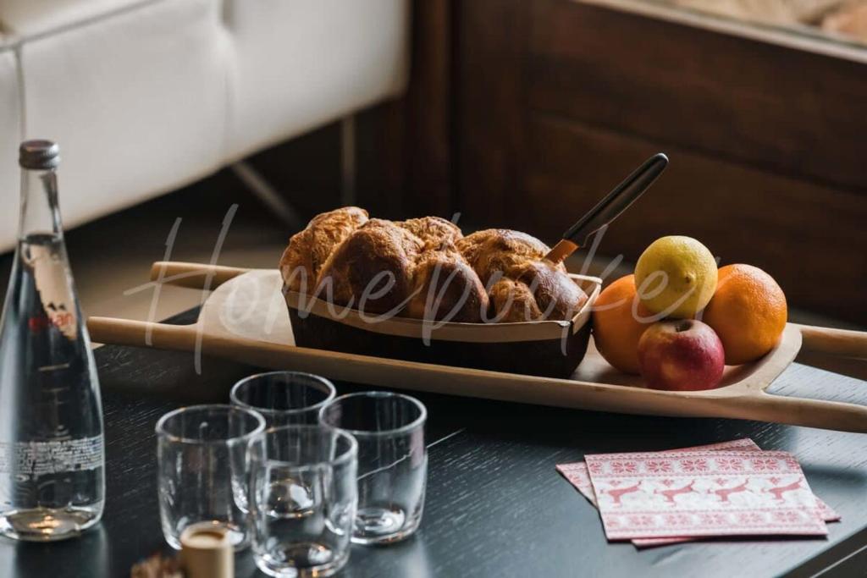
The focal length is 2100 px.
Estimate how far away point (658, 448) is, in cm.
152.1
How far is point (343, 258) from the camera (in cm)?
159.9
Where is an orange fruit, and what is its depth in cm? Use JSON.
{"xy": [620, 324], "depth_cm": 160.2}
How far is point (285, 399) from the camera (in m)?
1.44
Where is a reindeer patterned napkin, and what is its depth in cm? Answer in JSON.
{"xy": [744, 443], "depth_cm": 152.8}
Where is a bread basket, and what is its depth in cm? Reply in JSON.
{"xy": [448, 337], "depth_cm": 157.7}
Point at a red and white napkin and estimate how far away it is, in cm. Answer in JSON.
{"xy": [699, 494], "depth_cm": 144.7}
